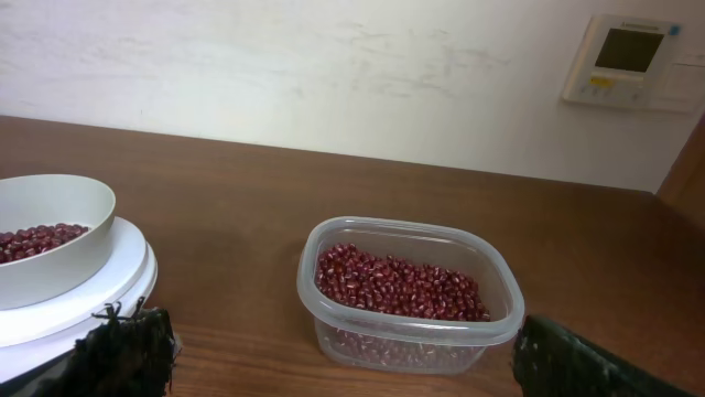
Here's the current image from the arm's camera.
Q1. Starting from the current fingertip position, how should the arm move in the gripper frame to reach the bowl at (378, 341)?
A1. 1.9 centimeters right, then 11.7 centimeters down, then 10.8 centimeters forward

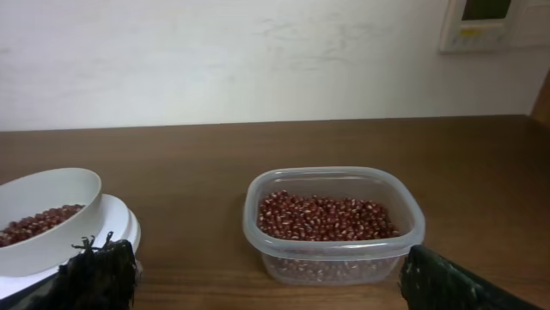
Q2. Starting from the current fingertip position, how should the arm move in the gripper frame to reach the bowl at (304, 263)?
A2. 2.7 centimeters right, then 11.3 centimeters down, then 10.8 centimeters forward

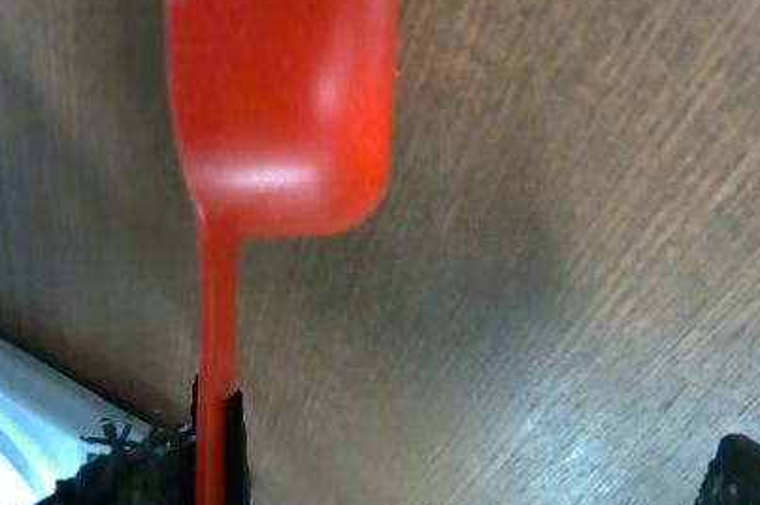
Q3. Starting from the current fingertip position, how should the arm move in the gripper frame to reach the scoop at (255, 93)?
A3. 3.1 centimeters left, then 5.3 centimeters up, then 2.0 centimeters forward

